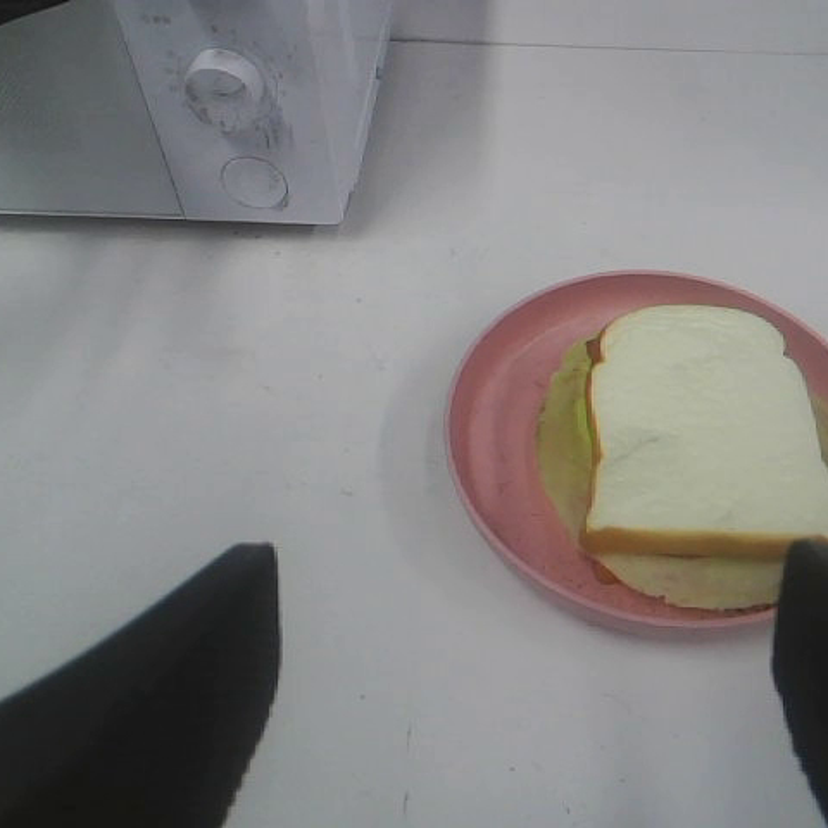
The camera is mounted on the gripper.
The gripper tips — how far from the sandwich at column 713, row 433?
roughly 0.268 metres
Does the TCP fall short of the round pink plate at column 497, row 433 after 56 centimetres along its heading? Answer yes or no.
no
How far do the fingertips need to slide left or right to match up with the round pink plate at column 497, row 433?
0.010 metres to the left
